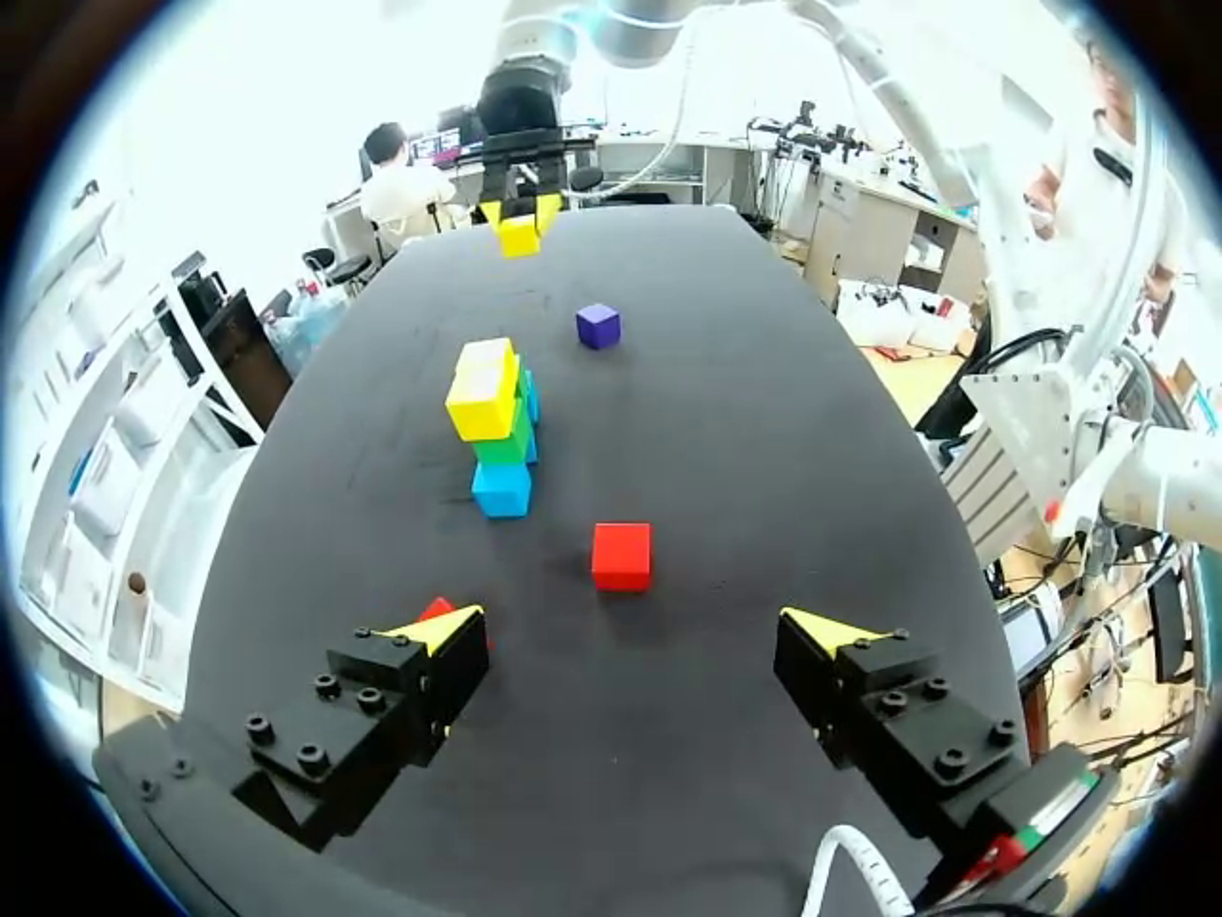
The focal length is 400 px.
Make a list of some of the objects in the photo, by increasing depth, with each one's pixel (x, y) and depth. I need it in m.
1. red cube: [621, 553], 0.217 m
2. blue cube: [501, 490], 0.240 m
3. green block: [512, 449], 0.240 m
4. purple cube: [598, 325], 0.355 m
5. white desk: [862, 224], 1.427 m
6. office chair: [346, 274], 1.641 m

